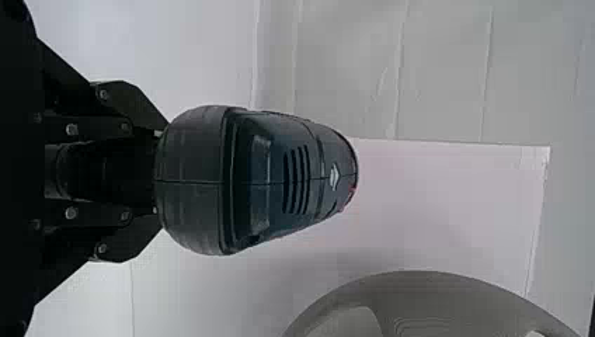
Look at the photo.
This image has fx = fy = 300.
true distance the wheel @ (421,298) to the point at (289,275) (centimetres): 13.2
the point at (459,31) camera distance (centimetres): 81.2
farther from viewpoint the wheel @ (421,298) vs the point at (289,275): point at (289,275)
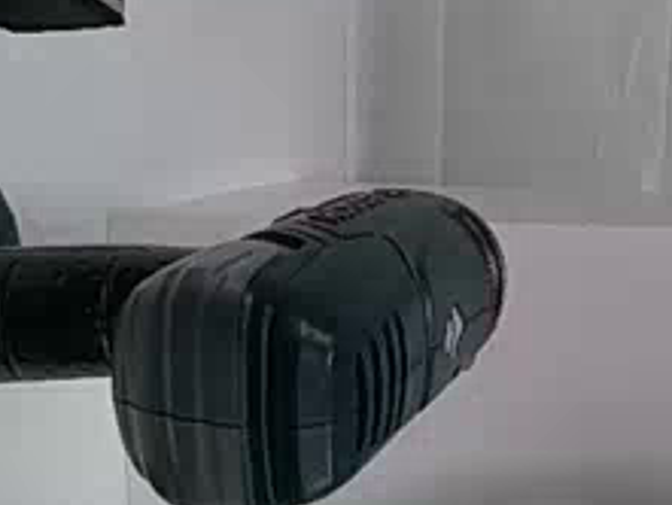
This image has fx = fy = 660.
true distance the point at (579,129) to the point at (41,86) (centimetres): 68.9
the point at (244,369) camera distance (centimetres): 9.7
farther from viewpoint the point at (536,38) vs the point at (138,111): point at (536,38)
